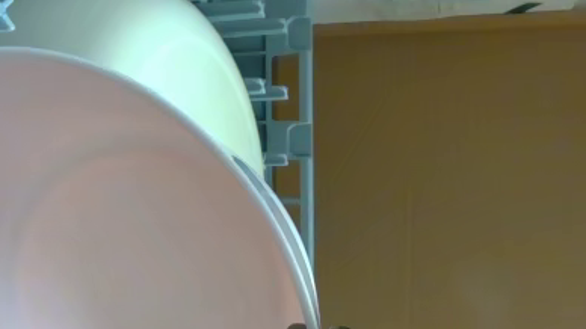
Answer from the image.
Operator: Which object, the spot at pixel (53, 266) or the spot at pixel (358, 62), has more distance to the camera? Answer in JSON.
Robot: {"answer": "spot at pixel (358, 62)"}
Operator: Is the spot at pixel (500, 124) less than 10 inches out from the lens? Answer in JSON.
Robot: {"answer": false}
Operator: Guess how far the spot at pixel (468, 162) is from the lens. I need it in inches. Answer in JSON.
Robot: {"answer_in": 24.5}
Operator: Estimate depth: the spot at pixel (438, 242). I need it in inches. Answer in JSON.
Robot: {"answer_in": 24.9}
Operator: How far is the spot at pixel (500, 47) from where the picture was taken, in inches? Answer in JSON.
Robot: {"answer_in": 24.3}
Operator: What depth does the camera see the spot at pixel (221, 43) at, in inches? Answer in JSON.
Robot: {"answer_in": 10.8}
